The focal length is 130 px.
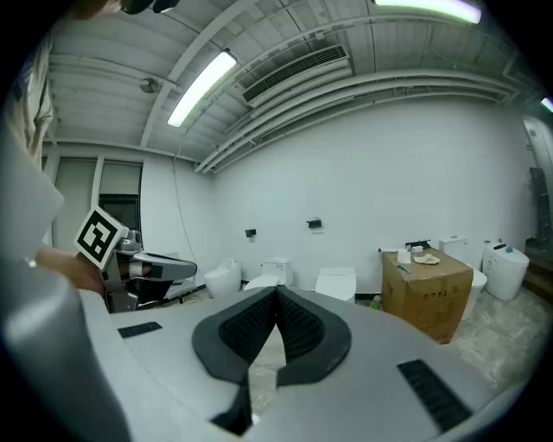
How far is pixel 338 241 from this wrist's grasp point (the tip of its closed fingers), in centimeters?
161.3

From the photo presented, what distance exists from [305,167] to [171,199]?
2385 mm

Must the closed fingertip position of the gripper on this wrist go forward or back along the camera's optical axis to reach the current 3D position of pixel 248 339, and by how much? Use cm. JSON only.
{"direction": "back", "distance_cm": 3.7}

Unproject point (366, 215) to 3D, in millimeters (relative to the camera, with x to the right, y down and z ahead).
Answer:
(1032, -97, 1328)

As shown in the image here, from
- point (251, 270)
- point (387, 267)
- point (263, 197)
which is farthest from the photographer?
point (251, 270)

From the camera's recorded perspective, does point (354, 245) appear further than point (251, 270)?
No

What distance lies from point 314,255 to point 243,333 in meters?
1.741

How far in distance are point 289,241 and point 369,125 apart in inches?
74.08

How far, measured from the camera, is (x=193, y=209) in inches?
93.51

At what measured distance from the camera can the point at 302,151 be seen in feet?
5.464

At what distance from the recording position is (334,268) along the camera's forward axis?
144.0cm

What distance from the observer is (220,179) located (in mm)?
2644

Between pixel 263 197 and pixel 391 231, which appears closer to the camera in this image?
pixel 391 231

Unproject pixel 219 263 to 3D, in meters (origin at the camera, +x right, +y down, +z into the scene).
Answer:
(-1.285, 0.886, 2.679)

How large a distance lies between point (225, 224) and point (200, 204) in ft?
2.285

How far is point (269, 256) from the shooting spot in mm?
2084

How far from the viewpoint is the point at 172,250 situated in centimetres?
193.5

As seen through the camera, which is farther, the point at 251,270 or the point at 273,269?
the point at 251,270

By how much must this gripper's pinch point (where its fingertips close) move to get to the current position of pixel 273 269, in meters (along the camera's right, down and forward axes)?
(-0.041, 0.556, 1.560)

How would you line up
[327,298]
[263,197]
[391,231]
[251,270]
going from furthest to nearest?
[251,270] > [263,197] > [391,231] > [327,298]

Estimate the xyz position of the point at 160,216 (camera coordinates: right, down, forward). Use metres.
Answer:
(-2.030, -0.132, 1.818)

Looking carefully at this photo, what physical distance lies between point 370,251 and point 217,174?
316.7 centimetres

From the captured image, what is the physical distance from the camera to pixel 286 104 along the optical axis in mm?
1209

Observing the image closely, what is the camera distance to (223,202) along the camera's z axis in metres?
2.622

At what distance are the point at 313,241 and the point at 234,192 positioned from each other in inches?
67.82

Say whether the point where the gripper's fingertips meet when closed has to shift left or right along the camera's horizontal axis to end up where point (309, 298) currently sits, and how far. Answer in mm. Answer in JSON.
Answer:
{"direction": "right", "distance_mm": 30}

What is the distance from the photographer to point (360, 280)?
138.0 cm
